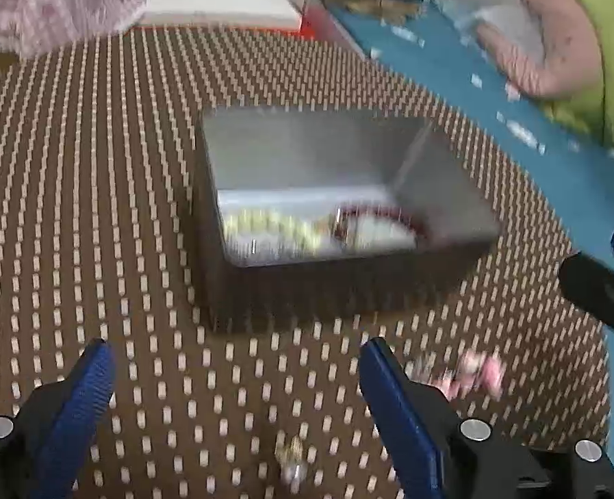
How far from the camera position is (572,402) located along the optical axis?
0.758 feet

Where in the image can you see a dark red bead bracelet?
[384, 213]

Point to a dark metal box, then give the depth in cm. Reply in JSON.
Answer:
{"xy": [341, 278], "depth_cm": 18.5}

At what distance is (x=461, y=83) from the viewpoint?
1151 millimetres

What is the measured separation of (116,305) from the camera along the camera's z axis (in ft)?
0.655

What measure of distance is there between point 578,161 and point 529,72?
353 millimetres

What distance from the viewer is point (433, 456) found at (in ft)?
0.238

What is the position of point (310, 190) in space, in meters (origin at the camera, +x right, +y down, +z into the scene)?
(0.003, -0.038, 0.276)

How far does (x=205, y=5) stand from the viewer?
119.0 centimetres

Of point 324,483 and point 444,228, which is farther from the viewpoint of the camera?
point 444,228

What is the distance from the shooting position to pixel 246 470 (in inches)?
6.66

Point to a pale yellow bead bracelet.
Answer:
(273, 226)

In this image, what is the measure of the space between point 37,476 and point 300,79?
379 mm

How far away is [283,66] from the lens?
1.258ft

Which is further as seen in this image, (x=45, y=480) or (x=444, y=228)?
(x=444, y=228)

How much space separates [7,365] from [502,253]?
0.325m

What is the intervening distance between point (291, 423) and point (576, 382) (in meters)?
0.203

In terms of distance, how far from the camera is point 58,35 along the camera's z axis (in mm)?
626

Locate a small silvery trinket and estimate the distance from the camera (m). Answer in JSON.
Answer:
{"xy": [291, 459], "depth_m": 0.176}

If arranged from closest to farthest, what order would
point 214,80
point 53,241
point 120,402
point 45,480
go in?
point 45,480 < point 120,402 < point 53,241 < point 214,80

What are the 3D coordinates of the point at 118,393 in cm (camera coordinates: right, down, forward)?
(-8.5, 6.8, 17.4)

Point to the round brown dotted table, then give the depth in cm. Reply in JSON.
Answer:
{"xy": [33, 223], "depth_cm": 21.3}
